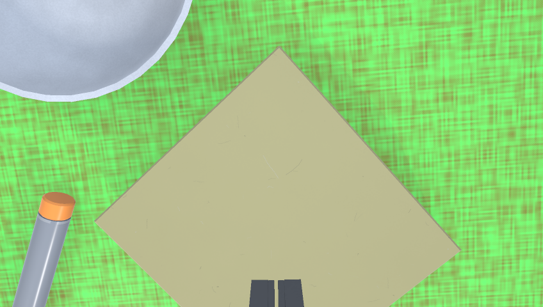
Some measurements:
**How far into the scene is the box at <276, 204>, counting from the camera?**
7.8 inches.

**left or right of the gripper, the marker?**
Left.

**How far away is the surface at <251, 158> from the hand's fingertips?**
3.5 inches.

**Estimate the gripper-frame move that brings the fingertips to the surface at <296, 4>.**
Right: 0.5 inches, up: 3.6 inches, forward: 5.0 inches.

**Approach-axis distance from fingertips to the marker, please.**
4.1 inches.

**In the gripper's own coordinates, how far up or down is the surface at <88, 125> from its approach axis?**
Up: 1.1 inches.

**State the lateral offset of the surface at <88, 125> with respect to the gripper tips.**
Left: 4.2 inches.

